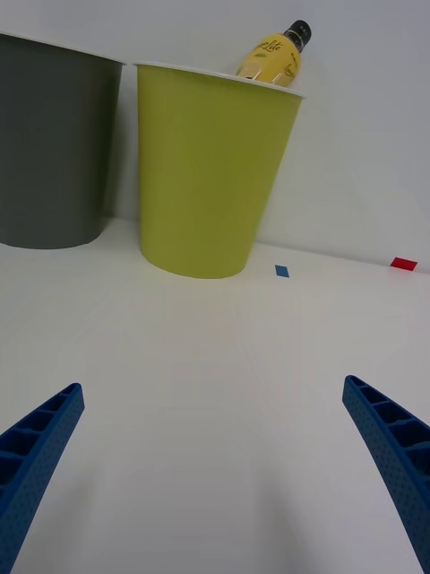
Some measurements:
the light green bin seen at (208, 164) breadth: 17 cm
camera range to the bottle seen at (275, 58): 42 cm
range to the gray bin seen at (57, 122): 38 cm
estimated 3D distance, the light green bin seen at (208, 164) to the gray bin seen at (57, 122): 17 cm
estimated depth of the light green bin seen at (208, 164): 38 cm
